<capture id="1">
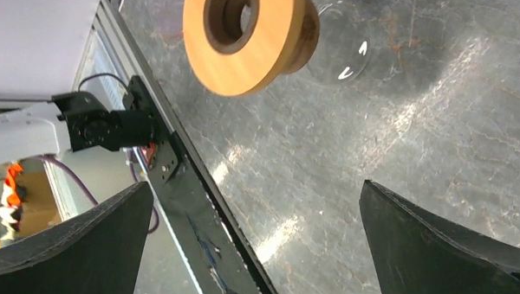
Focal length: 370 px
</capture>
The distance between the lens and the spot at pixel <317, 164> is sixteen inches.
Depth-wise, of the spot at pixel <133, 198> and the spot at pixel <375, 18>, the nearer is the spot at pixel <133, 198>.
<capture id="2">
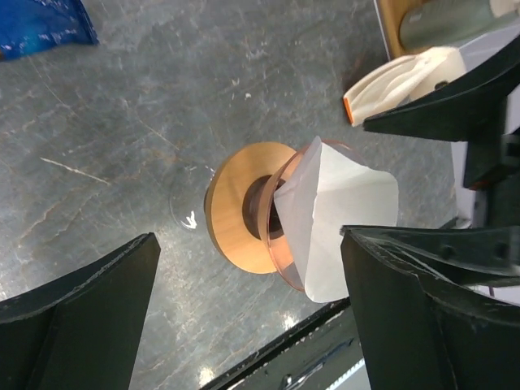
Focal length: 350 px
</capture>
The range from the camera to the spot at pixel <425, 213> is twenty-nine inches.
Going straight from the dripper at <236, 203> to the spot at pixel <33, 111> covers nine inches.
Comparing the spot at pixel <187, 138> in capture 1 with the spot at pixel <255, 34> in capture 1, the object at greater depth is the spot at pixel <187, 138> in capture 1.
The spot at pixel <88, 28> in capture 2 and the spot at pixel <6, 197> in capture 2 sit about seven inches from each other.
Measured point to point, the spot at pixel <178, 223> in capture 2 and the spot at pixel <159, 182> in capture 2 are two inches apart.
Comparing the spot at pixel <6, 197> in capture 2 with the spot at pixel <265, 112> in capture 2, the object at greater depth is the spot at pixel <265, 112> in capture 2.
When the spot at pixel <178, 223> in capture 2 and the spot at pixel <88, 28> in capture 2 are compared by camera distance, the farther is the spot at pixel <178, 223> in capture 2.
